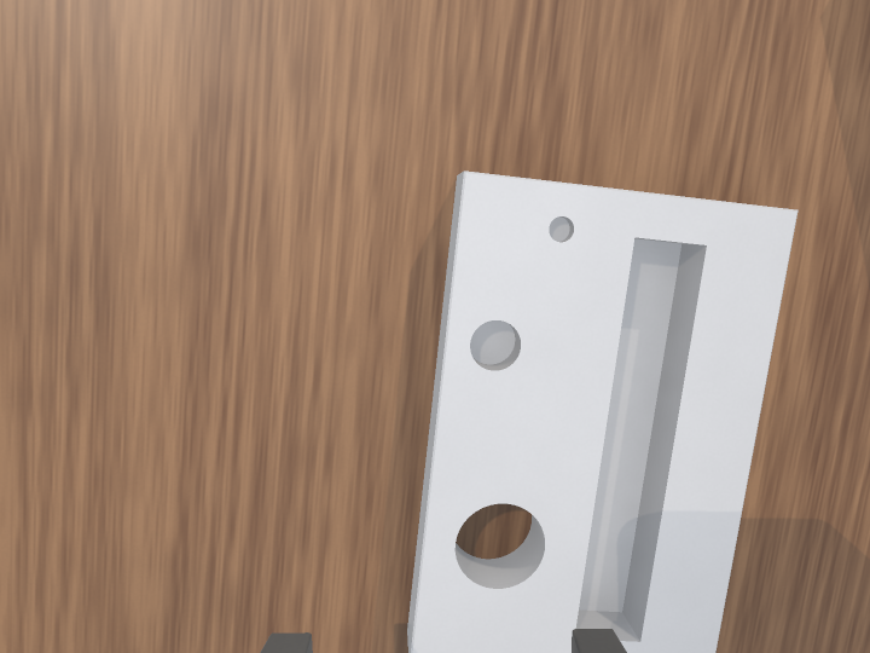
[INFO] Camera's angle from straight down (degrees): 10
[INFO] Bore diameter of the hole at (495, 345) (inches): 0.5
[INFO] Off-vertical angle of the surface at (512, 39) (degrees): 90
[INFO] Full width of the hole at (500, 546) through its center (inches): 0.9
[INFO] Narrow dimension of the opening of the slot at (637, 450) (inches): 0.7
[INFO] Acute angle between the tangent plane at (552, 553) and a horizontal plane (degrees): 0
